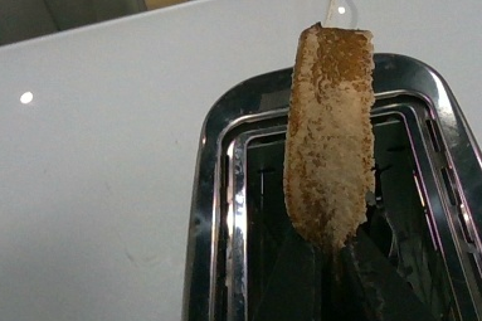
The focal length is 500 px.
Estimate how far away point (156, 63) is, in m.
0.654
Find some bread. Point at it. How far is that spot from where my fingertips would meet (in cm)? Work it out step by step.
Where the fingertips would meet: at (302, 219), depth ≈ 10.0 cm
Bread: at (329, 176), depth ≈ 8.9 cm
Ahead = object depth - fingertip depth = 8.9 - 10.0 = -1.1 cm
Right of the fingertips ≈ 0.4 cm
Down from the fingertips ≈ -1.0 cm
Total distance = √(ahead² + right² + down²) = √((-1.1)² + 0.4² + (-1.0)²) = 1.5 cm
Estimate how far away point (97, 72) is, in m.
0.668
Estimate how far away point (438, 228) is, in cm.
22.9
